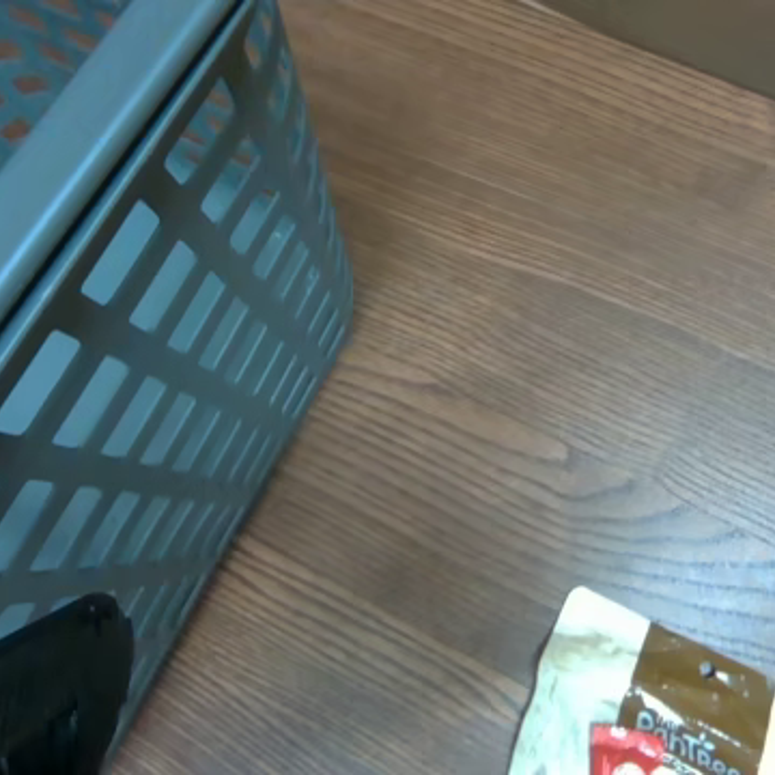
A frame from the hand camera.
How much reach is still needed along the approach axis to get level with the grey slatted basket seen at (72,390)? Approximately 86 millimeters
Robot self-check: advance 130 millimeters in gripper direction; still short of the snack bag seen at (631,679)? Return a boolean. True
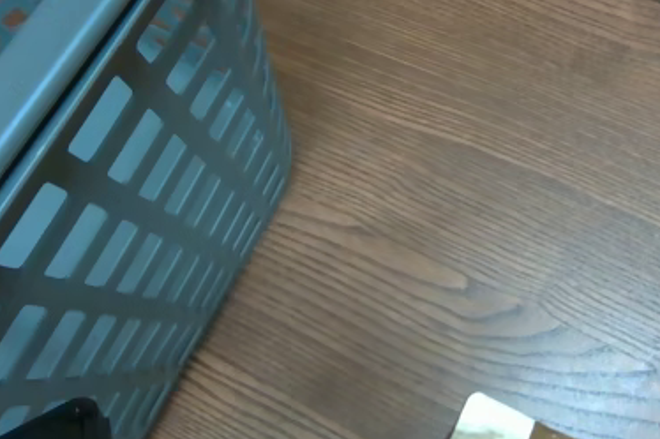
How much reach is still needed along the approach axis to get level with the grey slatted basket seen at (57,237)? Approximately 85 millimeters
